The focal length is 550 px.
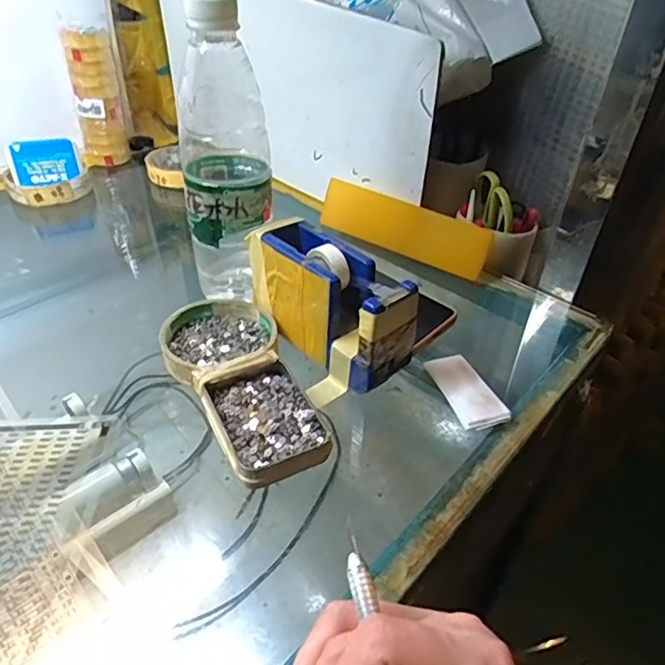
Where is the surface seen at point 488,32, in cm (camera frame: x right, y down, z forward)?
(15.2, -29.1, 53.0)

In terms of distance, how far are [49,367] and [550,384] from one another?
571 millimetres

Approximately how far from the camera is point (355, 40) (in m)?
0.51

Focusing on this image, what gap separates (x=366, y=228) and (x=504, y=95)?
0.653 feet

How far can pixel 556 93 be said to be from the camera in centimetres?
51.8

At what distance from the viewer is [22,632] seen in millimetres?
265

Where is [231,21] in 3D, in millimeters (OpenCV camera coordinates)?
(-63, -195, 356)

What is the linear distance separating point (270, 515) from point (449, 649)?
0.36m

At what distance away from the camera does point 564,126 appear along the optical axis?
51.5cm

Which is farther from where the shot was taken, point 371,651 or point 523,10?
point 523,10

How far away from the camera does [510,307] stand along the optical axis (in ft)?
1.73

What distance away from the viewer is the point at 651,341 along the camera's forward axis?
3.248 ft

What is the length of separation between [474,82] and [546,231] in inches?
6.48

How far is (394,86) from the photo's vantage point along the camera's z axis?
507mm

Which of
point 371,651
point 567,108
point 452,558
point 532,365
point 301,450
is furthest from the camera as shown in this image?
point 452,558

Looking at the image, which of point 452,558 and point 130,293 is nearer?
point 130,293

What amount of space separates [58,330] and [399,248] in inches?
18.23

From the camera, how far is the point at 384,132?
21.28 inches

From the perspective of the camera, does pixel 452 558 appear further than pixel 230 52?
Yes

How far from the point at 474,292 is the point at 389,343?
207 mm

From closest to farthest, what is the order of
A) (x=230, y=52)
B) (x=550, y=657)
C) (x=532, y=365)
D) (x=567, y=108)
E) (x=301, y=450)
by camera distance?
(x=301, y=450) < (x=230, y=52) < (x=567, y=108) < (x=532, y=365) < (x=550, y=657)

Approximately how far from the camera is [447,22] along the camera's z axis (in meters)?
0.51

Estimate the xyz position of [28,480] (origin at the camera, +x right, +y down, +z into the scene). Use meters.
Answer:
(-0.177, 0.087, 0.334)
